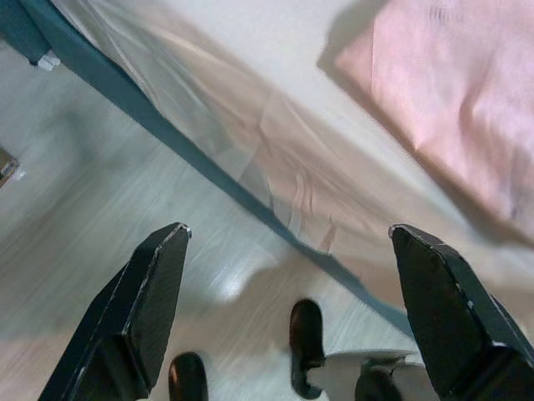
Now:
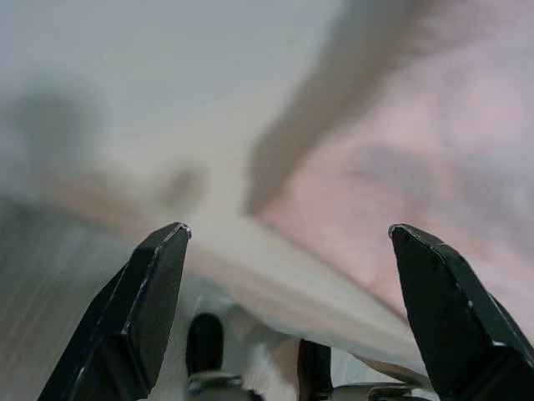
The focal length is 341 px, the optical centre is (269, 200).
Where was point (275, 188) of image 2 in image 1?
[346, 45]
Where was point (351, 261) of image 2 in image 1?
[401, 117]
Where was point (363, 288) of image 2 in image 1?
[407, 142]
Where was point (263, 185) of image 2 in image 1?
[336, 40]
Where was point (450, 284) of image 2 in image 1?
on the gripper
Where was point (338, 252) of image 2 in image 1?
[390, 107]
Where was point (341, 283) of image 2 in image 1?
[389, 133]
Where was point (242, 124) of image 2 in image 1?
out of view
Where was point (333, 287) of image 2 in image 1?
[381, 135]
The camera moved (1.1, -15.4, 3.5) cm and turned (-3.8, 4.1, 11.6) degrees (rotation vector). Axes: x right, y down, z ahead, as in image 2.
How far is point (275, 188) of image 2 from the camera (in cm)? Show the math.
In image 1: (346, 45)
Lens distortion: small
With the camera's turn undone = (346, 45) rotated by (3.8, -4.1, -11.6) degrees = (287, 8)
Shift in y = 8 - 188 = -180 px
Pixels from centre = 8 - 200 = -192 px
Depth = (focal length * move down - pixels from centre * move ahead) / shift = (341 * (-15.4) - (-192) * 3.5) / (-180) = (-5251.4 - (-672)) / (-180) = -4579.4 / (-180) = 25.4 cm
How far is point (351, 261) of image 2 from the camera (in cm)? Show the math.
In image 1: (401, 117)
Lens distortion: small
With the camera's turn undone = (401, 117) rotated by (3.8, -4.1, -11.6) degrees = (355, 72)
Shift in y = 72 - 261 = -189 px
Pixels from centre = 72 - 200 = -128 px
Depth = (focal length * move down - pixels from centre * move ahead) / shift = (341 * (-15.4) - (-128) * 3.5) / (-189) = (-5251.4 - (-448)) / (-189) = -4803.4 / (-189) = 25.4 cm
